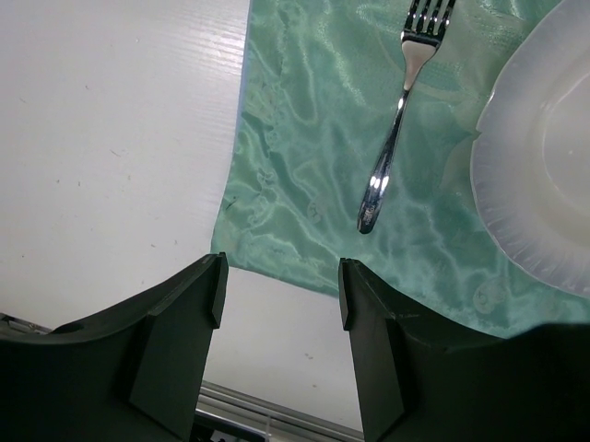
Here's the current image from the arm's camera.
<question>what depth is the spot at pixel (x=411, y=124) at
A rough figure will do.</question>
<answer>25 cm</answer>
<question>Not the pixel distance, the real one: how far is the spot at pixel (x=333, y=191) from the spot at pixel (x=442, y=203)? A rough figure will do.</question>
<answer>8 cm</answer>
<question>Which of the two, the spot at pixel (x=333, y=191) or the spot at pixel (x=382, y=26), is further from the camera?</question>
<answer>the spot at pixel (x=333, y=191)</answer>
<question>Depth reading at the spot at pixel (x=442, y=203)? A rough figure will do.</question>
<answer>27 cm</answer>
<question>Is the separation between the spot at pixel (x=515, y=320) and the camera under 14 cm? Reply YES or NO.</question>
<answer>NO</answer>
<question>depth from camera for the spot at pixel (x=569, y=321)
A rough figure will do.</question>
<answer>28 cm</answer>
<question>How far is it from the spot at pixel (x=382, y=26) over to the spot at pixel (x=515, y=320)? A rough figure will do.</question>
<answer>24 cm</answer>
